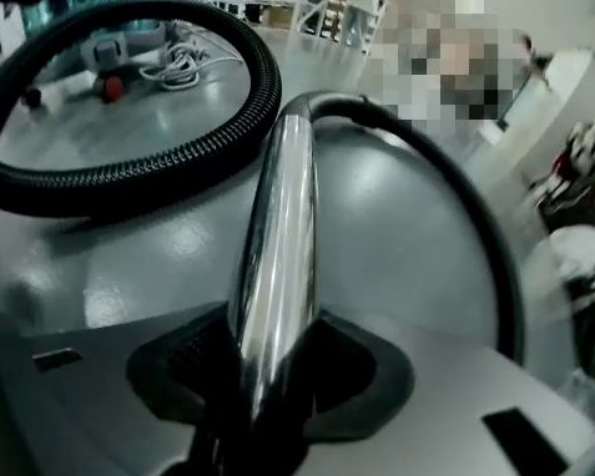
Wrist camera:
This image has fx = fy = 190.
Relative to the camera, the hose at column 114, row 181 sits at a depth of 10.0 cm.
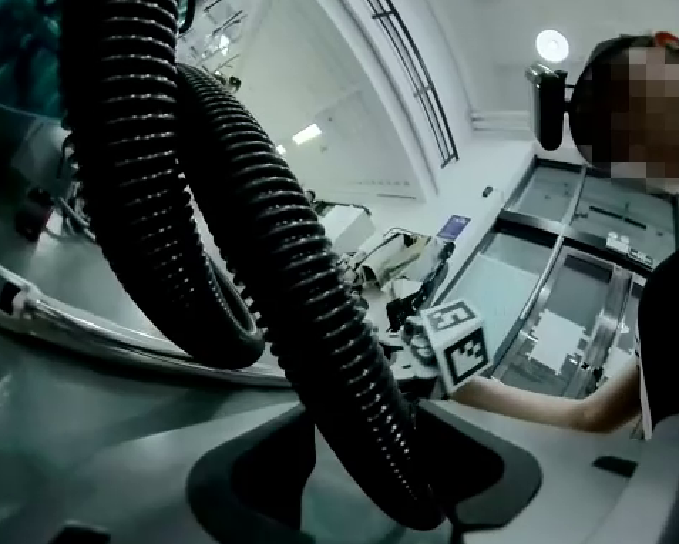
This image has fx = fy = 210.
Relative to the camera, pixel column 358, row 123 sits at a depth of 311.0 cm.
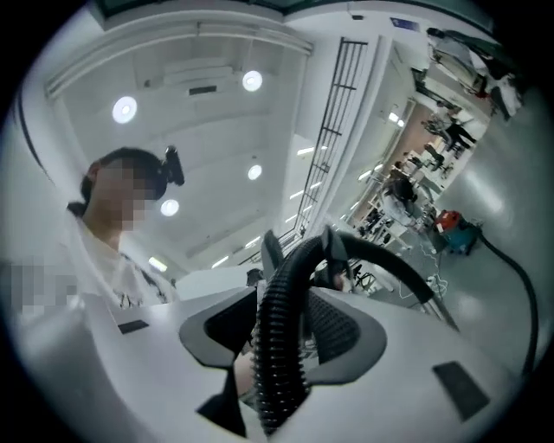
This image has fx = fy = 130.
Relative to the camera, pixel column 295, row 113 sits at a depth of 371.1 cm.
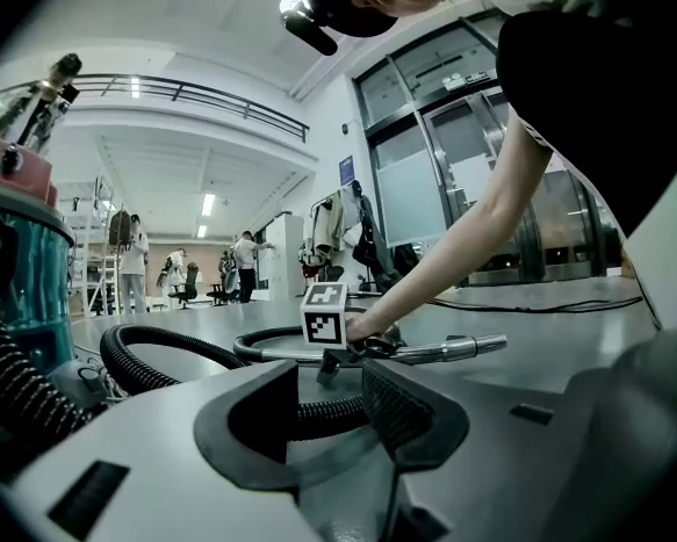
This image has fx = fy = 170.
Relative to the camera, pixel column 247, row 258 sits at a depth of 286.9 cm.
